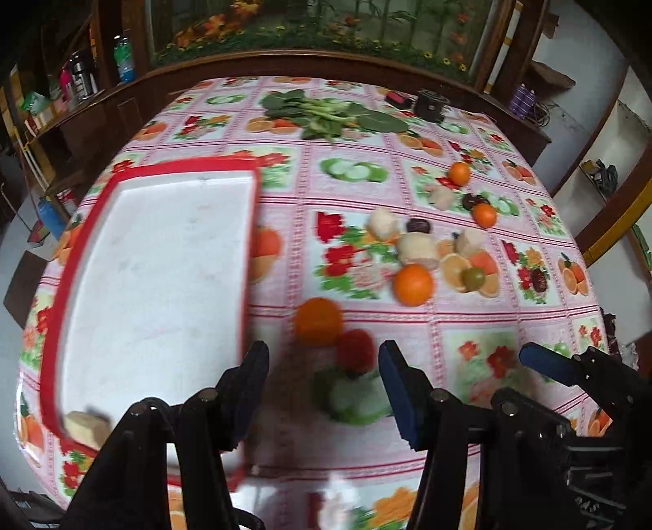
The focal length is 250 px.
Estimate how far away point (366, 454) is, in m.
0.14
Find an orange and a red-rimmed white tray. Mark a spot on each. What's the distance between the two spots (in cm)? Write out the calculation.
Orange: at (413, 284), depth: about 18.7 cm
Red-rimmed white tray: at (150, 306), depth: about 17.5 cm
Difference across the image: about 21.7 cm
Depth difference = 18.7 - 17.5 = 1.2 cm
Distance = sqrt(difference across the image^2 + depth difference^2) = sqrt(21.7^2 + 1.2^2) = 21.7 cm
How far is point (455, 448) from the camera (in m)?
0.05
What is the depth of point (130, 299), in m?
0.17
